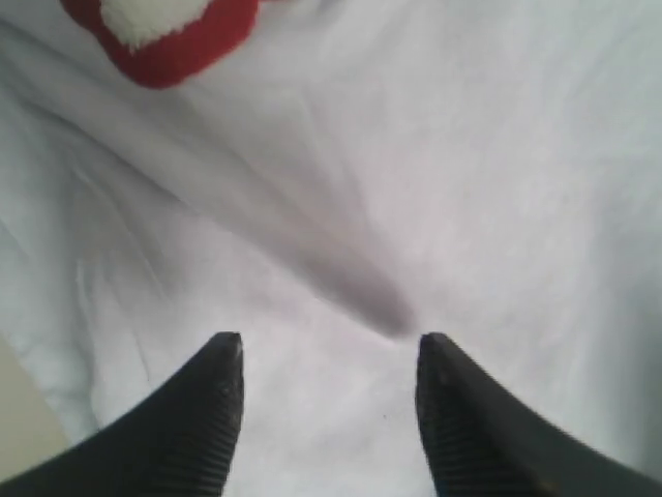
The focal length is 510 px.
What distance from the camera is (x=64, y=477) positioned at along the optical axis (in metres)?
0.063

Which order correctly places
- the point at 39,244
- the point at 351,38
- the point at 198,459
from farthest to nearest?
the point at 39,244 → the point at 351,38 → the point at 198,459

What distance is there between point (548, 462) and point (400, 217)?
8.8 cm

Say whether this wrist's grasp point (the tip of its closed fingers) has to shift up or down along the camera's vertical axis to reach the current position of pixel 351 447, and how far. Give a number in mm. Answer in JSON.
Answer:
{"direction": "down", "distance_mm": 36}

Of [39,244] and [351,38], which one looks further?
[39,244]

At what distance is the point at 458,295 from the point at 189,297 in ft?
0.267

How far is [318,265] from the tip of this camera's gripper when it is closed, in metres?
0.034

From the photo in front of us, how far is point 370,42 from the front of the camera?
136mm

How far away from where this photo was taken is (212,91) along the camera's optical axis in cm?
14.2

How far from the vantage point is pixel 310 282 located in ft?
0.485

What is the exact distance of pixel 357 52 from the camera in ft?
0.449

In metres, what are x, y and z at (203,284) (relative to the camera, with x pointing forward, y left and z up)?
(0.151, 0.037, -0.017)

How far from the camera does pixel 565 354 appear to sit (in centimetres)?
15.9

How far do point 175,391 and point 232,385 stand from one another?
0.064 ft

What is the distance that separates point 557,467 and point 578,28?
0.123m

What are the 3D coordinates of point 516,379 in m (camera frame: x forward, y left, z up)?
(0.160, -0.058, -0.047)

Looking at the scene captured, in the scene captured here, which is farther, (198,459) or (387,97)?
(387,97)

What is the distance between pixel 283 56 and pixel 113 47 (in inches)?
1.87

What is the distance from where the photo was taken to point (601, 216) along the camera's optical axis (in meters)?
0.156

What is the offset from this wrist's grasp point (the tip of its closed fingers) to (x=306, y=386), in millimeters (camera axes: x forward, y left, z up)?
(33, 6, -16)

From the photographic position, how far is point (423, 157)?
146mm

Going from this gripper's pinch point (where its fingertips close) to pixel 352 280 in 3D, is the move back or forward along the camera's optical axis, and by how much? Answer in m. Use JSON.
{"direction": "forward", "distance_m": 0.029}

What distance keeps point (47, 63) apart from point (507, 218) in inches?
5.55

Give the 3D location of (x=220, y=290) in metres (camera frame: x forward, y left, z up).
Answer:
(0.150, 0.032, -0.018)

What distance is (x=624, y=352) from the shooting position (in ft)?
0.517

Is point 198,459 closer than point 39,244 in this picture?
Yes

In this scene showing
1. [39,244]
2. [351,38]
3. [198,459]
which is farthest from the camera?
[39,244]
